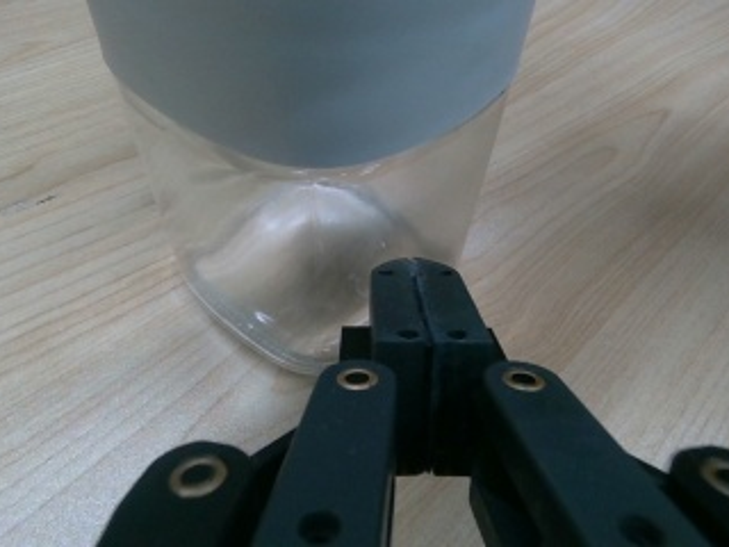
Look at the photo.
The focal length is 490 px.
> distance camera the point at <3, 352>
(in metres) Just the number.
0.128
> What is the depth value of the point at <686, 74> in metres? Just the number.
0.252
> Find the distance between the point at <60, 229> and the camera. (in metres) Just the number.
0.157
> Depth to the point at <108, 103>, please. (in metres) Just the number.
0.205
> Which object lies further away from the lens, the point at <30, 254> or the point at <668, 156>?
point at <668, 156>
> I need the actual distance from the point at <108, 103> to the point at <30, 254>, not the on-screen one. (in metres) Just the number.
0.086
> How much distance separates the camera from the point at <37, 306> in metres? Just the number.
0.137
